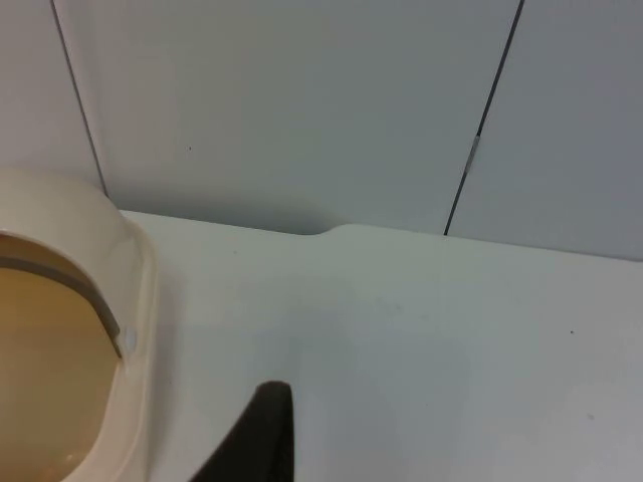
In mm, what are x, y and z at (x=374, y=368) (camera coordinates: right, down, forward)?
(51, 105, 583)

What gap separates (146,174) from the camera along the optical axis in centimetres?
68.8

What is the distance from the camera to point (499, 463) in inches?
20.84

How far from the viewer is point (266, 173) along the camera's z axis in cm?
66.0

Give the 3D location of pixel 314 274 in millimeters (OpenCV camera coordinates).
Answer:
(-6, 17, 654)

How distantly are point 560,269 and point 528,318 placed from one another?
8.5 cm

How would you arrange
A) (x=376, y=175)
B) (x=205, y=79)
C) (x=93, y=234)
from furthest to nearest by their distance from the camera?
1. (x=376, y=175)
2. (x=205, y=79)
3. (x=93, y=234)

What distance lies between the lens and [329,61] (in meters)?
0.548

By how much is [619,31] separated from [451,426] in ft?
1.175

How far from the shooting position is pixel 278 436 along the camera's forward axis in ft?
0.302

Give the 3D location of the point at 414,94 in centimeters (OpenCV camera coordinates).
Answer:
(8.6, -15.0, 56.2)

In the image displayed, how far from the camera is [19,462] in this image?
0.460 m

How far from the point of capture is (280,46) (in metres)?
0.543

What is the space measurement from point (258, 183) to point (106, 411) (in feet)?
1.114

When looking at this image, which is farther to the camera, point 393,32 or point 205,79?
point 205,79

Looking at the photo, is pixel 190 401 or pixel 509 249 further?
pixel 509 249

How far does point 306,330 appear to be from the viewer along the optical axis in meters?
0.607

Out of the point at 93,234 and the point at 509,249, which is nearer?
the point at 93,234

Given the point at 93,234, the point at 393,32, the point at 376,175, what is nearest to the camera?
the point at 93,234

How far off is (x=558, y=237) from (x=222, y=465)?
657 millimetres

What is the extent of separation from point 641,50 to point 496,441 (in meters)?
0.350

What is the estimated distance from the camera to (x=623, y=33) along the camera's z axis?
0.496 metres

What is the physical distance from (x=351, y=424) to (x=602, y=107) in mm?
359
